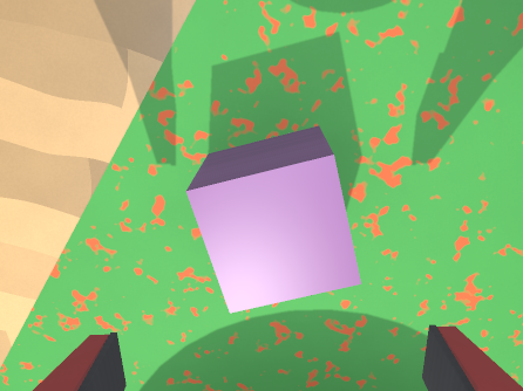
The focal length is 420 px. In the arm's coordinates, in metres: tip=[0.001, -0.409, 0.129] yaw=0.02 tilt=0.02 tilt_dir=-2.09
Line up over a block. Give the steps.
Block: at (274, 220)
Spot straight below the gripper: (275, 248)
Offset right in the image ≈ 0.000 m
Offset up in the image ≈ 0.031 m
Image right, in the arm's axes = (cos(yaw), sin(yaw)) = (cos(0.02), sin(0.02)) = (1.000, 0.020)
Image up, in the arm's axes = (-sin(yaw), cos(yaw)) = (-0.020, 1.000)
Move = offset right × image right + offset up × image up = 0.000 × (1.000, 0.020) + 0.031 × (-0.020, 1.000) = (-0.001, 0.031) m
Target = tip + move = (0.001, -0.409) + (-0.001, 0.031) = (0.000, -0.378) m
Length of the move = √((-0.001)² + 0.031²) = 0.031 m
Lined up to begin with (within 0.02 m)? 0.031 ≥ 0.02, so no
